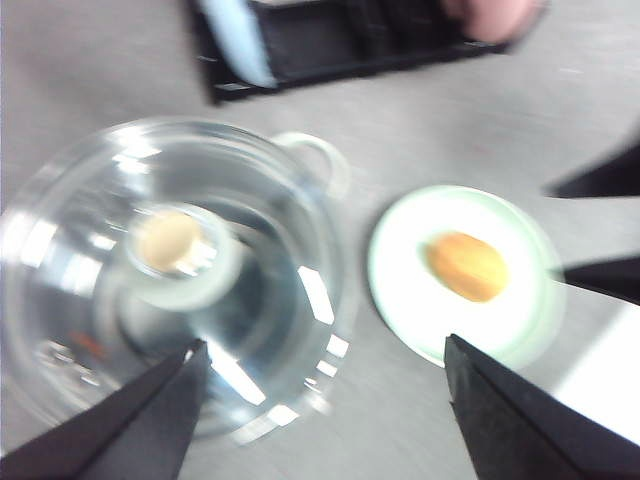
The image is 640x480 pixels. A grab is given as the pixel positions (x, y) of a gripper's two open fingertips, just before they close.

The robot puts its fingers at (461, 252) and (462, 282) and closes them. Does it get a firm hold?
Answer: No

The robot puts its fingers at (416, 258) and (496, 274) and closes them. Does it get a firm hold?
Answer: No

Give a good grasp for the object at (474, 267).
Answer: [[449, 298], [485, 238]]

